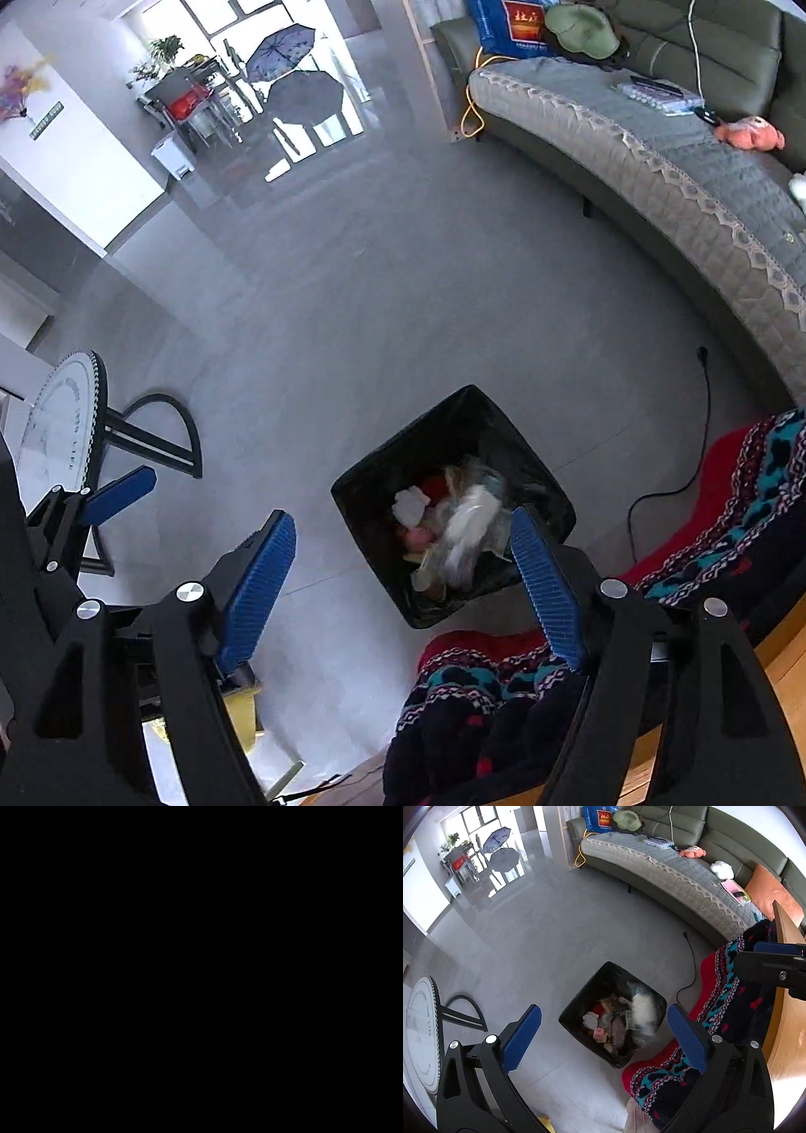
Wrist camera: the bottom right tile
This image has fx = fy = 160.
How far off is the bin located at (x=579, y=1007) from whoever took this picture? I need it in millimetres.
654 mm
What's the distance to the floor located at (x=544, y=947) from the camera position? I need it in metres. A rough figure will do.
0.98 m
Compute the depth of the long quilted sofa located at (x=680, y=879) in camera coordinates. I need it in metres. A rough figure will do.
0.68 m
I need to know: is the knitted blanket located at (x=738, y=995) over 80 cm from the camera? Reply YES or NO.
NO
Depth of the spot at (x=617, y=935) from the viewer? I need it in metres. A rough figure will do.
1.01 m
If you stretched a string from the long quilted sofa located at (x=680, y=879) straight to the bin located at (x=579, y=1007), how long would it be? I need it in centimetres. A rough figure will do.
84 cm
